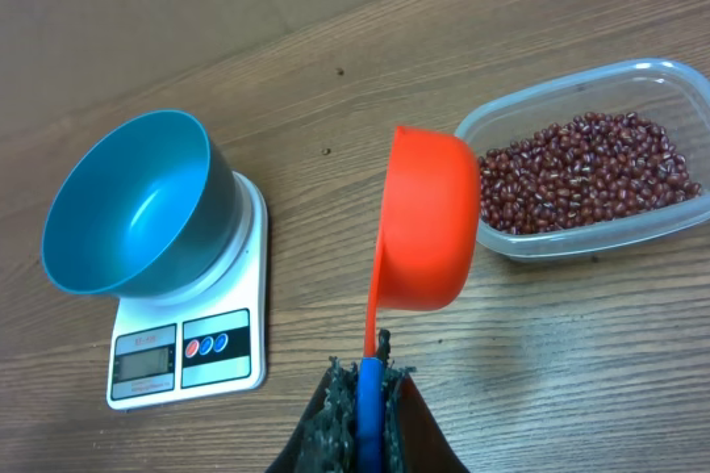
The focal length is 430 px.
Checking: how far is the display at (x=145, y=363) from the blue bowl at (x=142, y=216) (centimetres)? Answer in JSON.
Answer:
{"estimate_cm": 14.2}
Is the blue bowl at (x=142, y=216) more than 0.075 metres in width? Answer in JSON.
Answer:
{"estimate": true}
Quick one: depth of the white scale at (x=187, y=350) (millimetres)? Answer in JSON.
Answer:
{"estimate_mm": 358}
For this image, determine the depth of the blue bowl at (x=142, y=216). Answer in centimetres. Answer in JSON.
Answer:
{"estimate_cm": 41.6}
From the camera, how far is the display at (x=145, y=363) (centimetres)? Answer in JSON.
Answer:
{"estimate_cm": 36.7}
